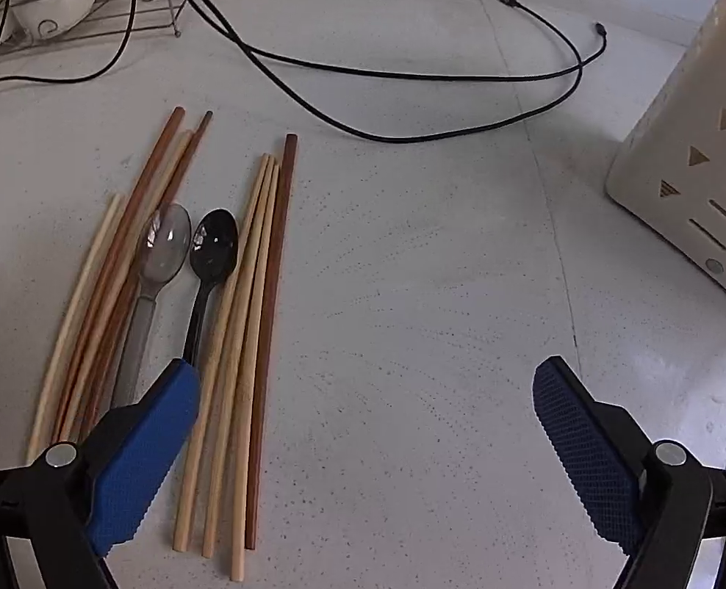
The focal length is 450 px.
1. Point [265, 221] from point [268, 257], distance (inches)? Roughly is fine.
about 1 inch
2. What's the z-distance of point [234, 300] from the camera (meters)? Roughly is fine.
about 0.24 meters
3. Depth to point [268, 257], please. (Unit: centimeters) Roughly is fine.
about 25 centimeters
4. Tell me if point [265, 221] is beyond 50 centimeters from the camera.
nope
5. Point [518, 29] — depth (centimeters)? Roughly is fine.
about 37 centimeters
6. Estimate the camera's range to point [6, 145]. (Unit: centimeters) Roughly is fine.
about 28 centimeters
